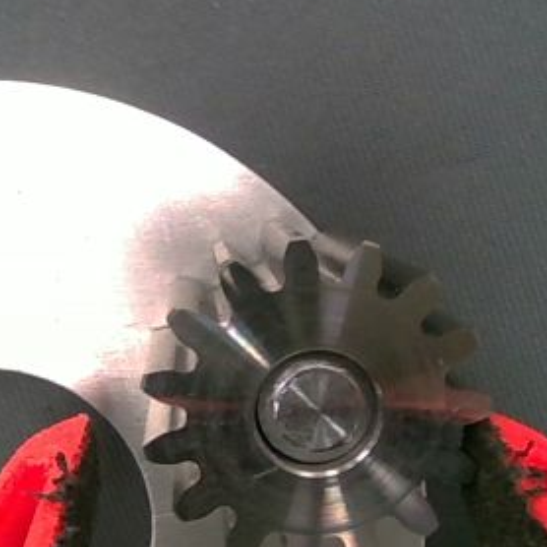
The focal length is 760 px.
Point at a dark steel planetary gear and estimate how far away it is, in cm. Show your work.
Location: (317, 400)
Endpoints: (184, 409), (485, 400)
Apparent size = √((485 − 184)² + (409 − 400)²) = 301 px
Physical size ≈ 3.6 cm
Distance = focal length × physical size / apparent size = 760 × 3.6 / 301 = 9.1 cm
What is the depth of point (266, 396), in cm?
8.6
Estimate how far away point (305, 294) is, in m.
0.085
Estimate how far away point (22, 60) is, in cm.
11.6
